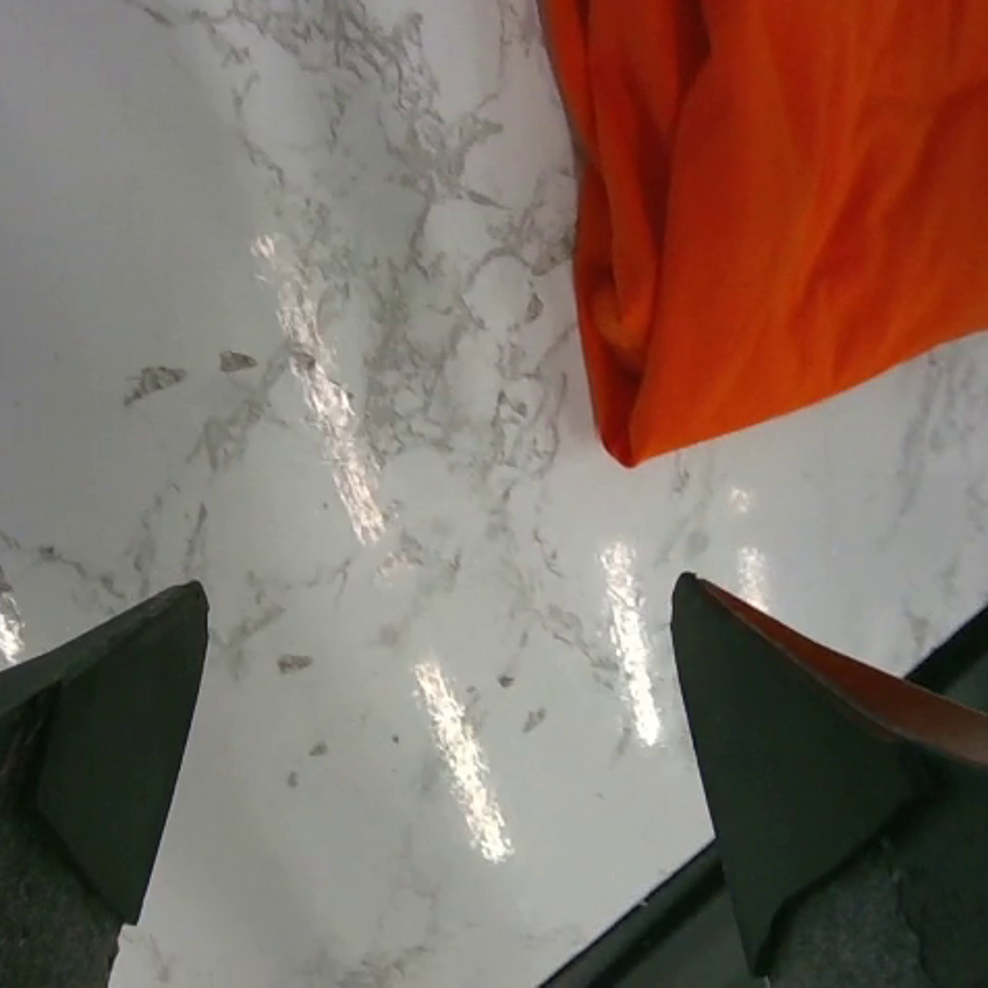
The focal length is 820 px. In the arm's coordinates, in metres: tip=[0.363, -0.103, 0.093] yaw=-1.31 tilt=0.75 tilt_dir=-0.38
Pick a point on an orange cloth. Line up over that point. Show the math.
Orange cloth: pixel (831, 183)
Where the gripper would land: (286, 480)
Gap right in the picture ≈ 0.168 m
Gap up in the picture ≈ 0.078 m
Picture right, in the arm's axes = (cos(yaw), sin(yaw)) = (cos(-1.31), sin(-1.31)) = (0.258, -0.966)
Picture up, in the arm's axes = (-sin(yaw), cos(yaw)) = (0.966, 0.258)
Move = gap right · picture right + gap up · picture up = 0.168 · (0.258, -0.966) + 0.078 · (0.966, 0.258) = (0.119, -0.142) m
New position = tip + move = (0.363, -0.103) + (0.119, -0.142) = (0.482, -0.245) m
Length of the move = √(0.119² + (-0.142)²) = 0.185 m
Lined up already (within 0.02 m)? 0.185 ≥ 0.02, so no
